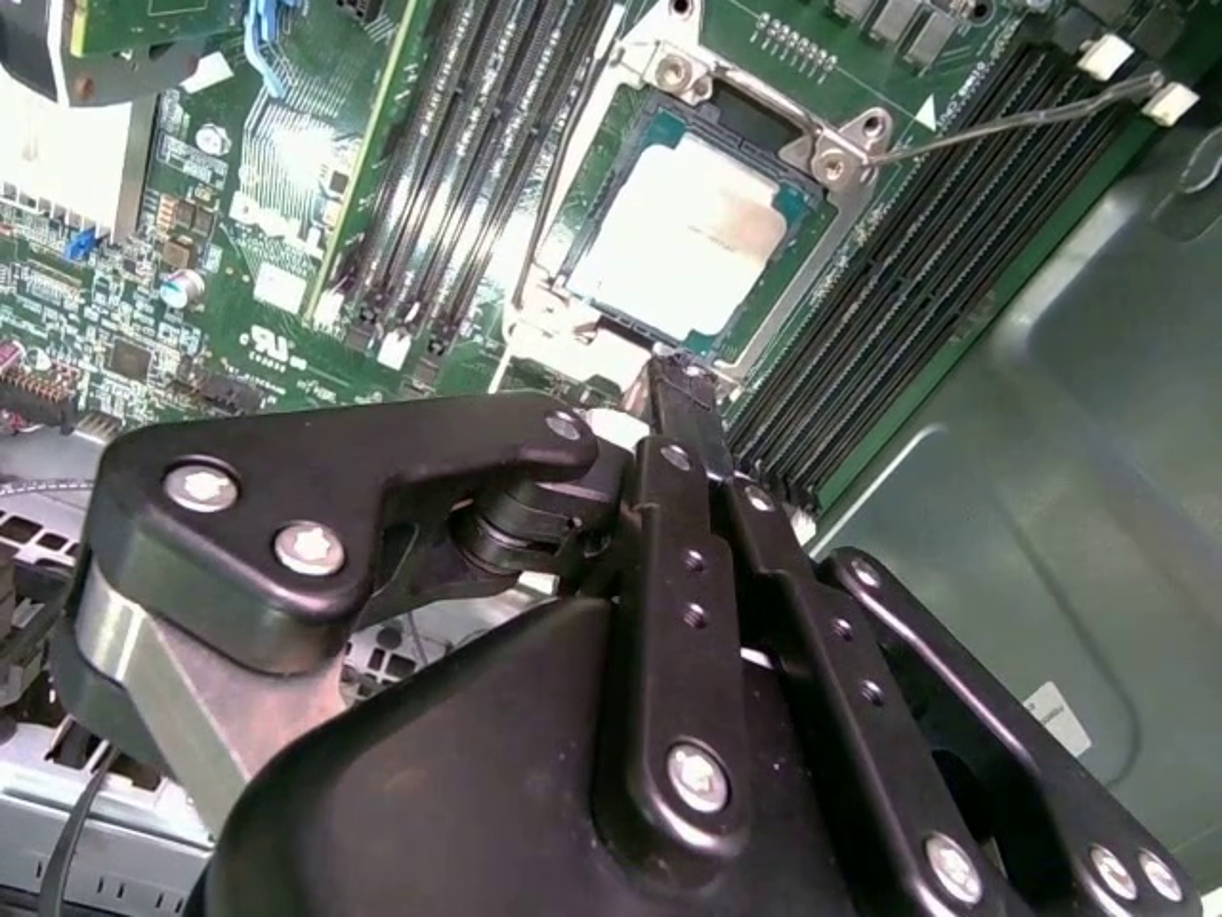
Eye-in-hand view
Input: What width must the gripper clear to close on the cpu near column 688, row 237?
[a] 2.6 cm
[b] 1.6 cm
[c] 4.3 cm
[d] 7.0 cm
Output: c
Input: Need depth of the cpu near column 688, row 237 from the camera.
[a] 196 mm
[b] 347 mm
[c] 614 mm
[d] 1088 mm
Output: a
